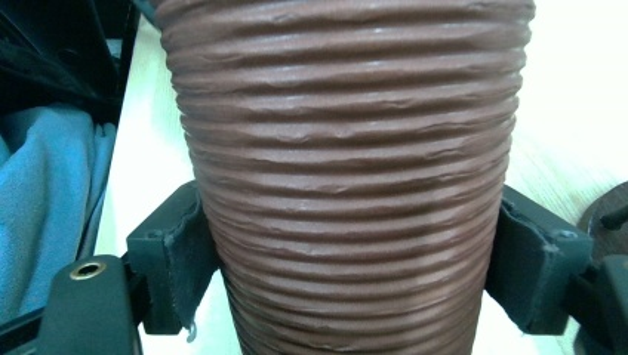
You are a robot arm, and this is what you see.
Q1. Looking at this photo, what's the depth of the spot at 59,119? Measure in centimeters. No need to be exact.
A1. 24 cm

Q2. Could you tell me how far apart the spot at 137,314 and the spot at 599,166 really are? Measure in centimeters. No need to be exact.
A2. 24 cm

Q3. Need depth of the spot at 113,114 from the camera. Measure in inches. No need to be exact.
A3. 12 in

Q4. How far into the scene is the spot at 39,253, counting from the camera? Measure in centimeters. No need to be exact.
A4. 17 cm

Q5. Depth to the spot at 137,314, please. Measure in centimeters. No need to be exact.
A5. 6 cm

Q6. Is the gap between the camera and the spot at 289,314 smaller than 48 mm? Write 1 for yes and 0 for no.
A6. 0

